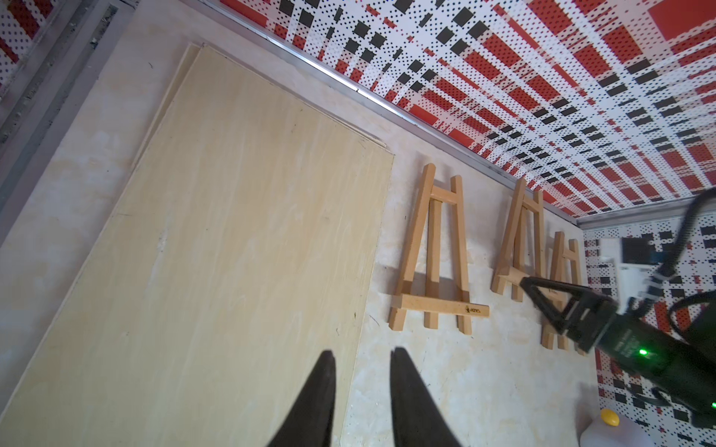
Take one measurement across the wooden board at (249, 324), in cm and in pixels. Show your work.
True size ≈ 31.3 cm
Edge pixels: (96, 242), (350, 378)
Apparent size = sqrt((350 - 96)^2 + (378 - 242)^2) = 288 px
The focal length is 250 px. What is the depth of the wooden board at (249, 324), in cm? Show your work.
Depth = focal length * true size / apparent size = 250 * 31.3 / 288 = 27.2 cm
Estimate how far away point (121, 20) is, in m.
0.305
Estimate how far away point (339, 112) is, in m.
0.425
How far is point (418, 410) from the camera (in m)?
0.065
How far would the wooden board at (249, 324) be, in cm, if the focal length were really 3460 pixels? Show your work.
Depth = focal length * true size / apparent size = 3460 * 31.3 / 288 = 376.0 cm
